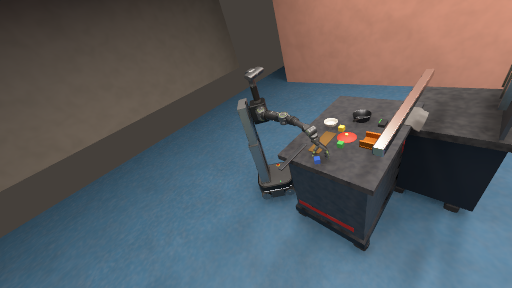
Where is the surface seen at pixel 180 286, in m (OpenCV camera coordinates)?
(-0.742, 1.400, 1.891)

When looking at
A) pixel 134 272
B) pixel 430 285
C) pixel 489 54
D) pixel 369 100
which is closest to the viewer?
pixel 430 285

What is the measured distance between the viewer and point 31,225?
11.112 ft

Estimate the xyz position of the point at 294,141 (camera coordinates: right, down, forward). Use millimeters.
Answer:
(353, -23, 1763)

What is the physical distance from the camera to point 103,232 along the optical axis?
2770mm

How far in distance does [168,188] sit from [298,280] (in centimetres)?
239.9

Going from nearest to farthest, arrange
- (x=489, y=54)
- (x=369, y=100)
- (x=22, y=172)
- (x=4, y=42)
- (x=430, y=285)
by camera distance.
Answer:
1. (x=430, y=285)
2. (x=369, y=100)
3. (x=489, y=54)
4. (x=4, y=42)
5. (x=22, y=172)

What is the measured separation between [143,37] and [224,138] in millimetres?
4949

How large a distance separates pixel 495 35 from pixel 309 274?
157.54 inches

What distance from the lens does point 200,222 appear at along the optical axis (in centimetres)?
244.6

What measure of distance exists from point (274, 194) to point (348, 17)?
3.70 metres

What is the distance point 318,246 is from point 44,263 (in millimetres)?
3599

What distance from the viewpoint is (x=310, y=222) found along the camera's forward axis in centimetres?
205.3

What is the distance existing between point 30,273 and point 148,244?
1.70m

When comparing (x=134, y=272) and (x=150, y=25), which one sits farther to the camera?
(x=150, y=25)

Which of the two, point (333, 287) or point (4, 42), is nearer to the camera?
point (333, 287)

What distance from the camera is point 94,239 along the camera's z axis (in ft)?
8.88

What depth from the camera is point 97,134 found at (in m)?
6.00

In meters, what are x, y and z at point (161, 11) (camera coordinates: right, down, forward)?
(-3.114, -4.366, 6.343)

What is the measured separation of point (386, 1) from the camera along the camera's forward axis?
3222mm

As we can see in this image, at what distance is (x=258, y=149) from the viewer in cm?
205.4

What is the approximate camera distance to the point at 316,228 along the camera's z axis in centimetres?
198.5

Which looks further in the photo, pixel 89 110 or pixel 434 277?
pixel 89 110
